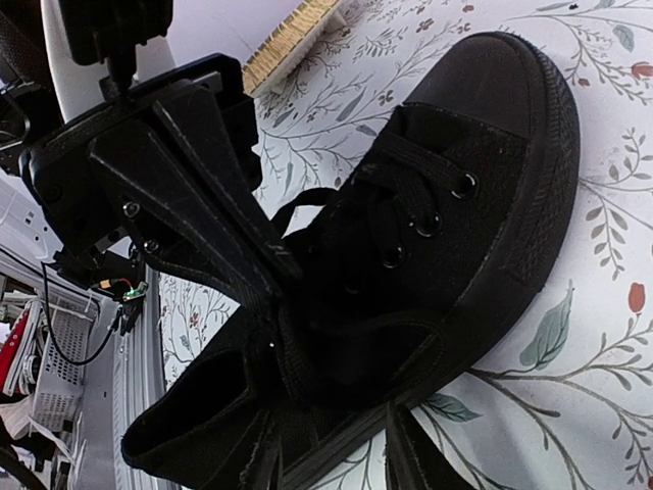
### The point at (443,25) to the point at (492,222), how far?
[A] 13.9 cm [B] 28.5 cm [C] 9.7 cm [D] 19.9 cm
D

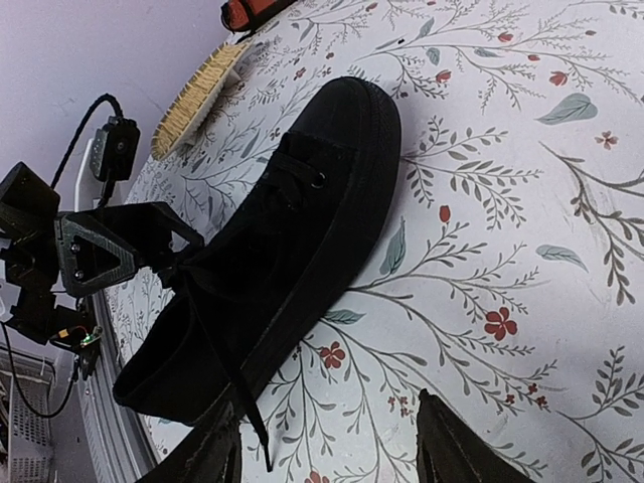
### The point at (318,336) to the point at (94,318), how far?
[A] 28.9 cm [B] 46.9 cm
B

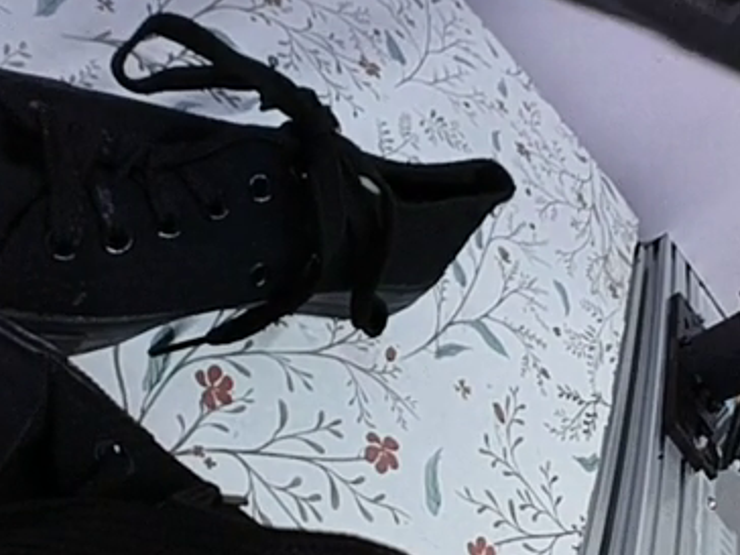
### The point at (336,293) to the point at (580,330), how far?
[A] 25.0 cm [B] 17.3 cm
A

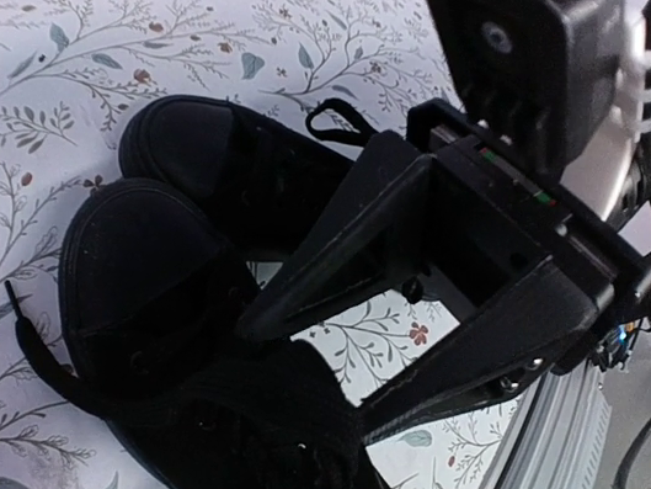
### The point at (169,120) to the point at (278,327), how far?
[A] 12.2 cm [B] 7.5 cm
A

